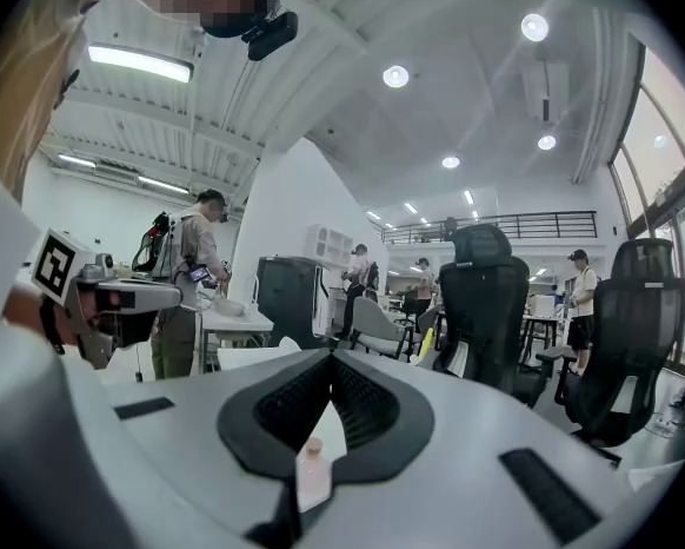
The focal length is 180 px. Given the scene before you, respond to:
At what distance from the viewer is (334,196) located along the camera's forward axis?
342.9 centimetres

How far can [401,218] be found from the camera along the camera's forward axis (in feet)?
23.253

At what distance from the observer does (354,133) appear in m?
4.378

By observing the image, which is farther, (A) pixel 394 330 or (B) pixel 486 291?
(A) pixel 394 330

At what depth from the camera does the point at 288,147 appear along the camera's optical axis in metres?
1.787

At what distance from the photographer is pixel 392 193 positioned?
6.466m

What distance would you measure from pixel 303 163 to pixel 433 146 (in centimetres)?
389.7

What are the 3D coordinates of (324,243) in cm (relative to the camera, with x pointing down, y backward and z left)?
(-56.2, -315.5, 32.8)

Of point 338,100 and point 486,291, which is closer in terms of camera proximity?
point 486,291

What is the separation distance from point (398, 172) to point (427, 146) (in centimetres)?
148.1

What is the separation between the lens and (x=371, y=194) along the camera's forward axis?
6932 mm

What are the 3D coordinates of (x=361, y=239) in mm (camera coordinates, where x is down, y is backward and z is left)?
(-796, -4022, -449)

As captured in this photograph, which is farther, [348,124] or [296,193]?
[348,124]

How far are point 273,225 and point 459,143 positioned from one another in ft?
17.238

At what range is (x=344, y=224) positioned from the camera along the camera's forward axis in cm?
360.7

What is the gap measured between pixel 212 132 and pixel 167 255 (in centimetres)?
206.4

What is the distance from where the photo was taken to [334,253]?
3342mm
